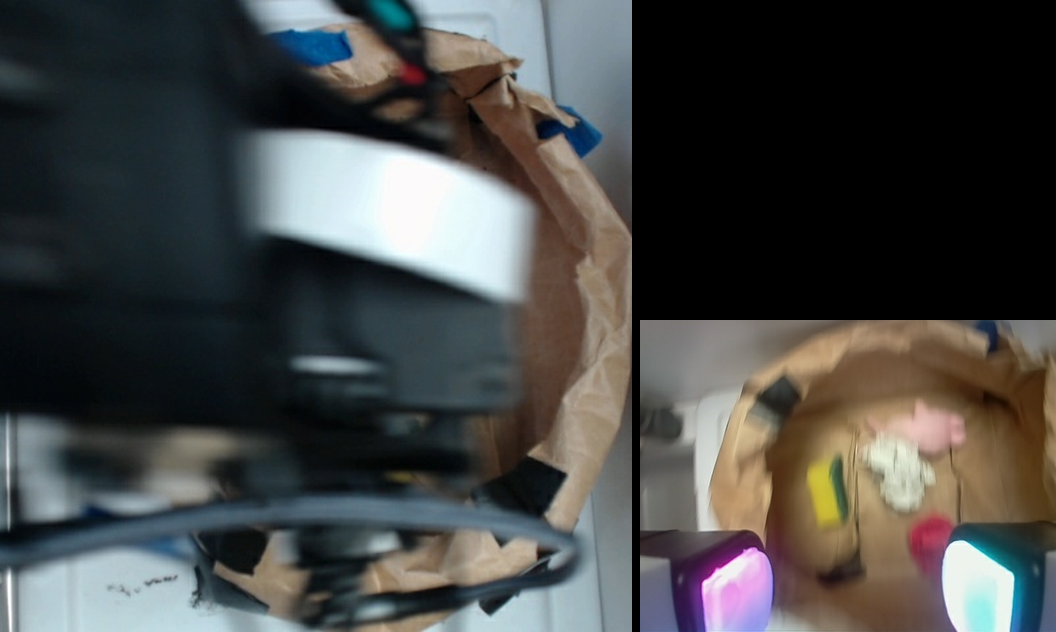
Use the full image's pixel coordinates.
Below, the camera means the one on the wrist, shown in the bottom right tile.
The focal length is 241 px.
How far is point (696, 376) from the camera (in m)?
0.230
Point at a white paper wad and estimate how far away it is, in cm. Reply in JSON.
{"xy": [898, 470], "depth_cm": 19.2}
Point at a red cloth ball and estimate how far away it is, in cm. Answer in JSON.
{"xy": [930, 535], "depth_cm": 20.7}
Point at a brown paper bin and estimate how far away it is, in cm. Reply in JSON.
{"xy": [738, 480], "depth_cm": 14.7}
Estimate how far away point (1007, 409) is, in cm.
23.0
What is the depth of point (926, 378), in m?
0.239
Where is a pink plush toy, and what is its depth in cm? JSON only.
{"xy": [929, 427], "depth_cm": 21.4}
